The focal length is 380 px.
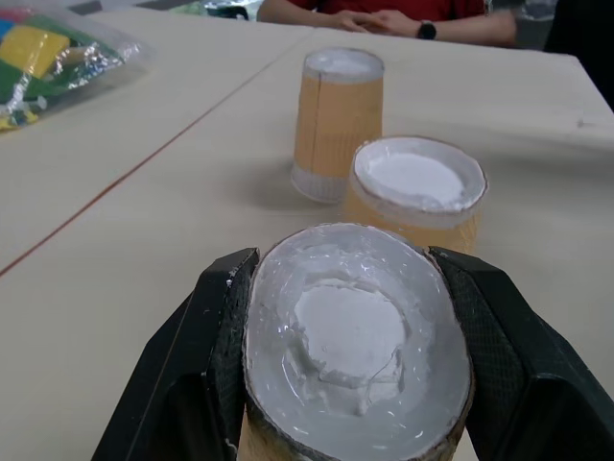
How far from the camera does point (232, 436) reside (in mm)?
66

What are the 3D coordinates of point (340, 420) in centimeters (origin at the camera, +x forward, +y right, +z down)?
(6.7, 0.6, 3.3)

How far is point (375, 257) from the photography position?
0.094 metres

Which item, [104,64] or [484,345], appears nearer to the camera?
[484,345]

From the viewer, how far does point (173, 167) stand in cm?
28.3

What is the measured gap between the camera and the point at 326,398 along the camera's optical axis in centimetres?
6.9

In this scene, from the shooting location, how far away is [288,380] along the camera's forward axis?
7.1 cm

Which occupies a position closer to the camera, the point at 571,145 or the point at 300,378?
the point at 300,378

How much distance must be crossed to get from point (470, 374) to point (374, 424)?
2.1 cm

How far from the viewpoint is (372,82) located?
8.77 inches

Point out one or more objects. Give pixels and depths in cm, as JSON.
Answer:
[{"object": "person", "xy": [385, 14], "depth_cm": 83.7}]

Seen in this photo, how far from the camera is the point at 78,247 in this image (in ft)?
0.709

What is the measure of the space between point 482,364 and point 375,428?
0.023 metres

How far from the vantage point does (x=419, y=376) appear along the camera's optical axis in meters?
0.073

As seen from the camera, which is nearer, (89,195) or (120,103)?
(89,195)

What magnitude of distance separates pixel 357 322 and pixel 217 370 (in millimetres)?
32

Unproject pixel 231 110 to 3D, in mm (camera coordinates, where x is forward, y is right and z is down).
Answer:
(361, -71, -115)

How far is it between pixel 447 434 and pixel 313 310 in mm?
34
